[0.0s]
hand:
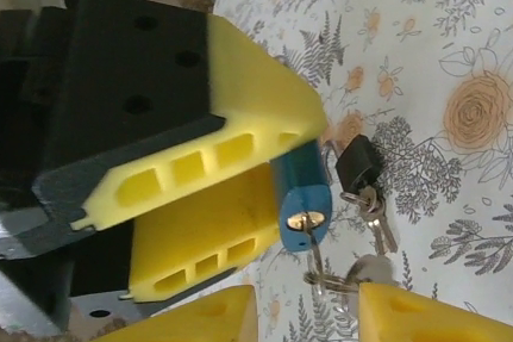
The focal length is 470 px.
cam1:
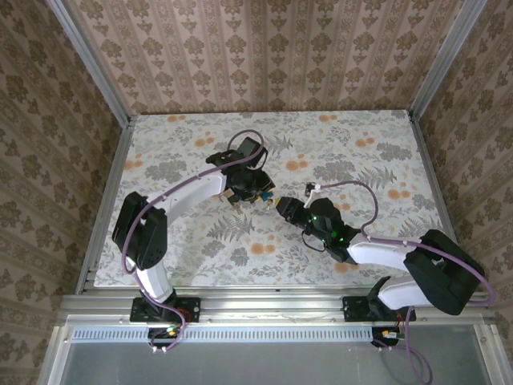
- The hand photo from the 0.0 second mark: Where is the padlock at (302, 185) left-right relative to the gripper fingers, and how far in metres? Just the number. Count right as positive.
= -0.001
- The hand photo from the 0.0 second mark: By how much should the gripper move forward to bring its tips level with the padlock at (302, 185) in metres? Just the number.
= 0.031
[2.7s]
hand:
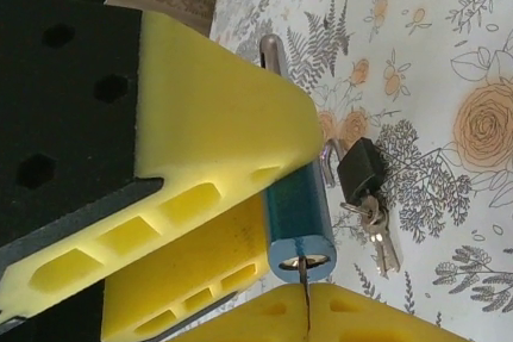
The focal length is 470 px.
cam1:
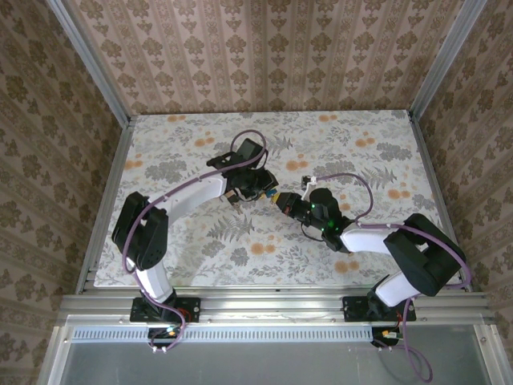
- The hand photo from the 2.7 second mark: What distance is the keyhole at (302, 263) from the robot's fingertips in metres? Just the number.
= 0.009
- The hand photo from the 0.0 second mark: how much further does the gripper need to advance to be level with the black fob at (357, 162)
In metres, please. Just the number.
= 0.184
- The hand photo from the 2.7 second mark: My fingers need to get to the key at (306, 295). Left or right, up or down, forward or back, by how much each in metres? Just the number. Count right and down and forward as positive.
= [+0.000, -0.010, -0.006]
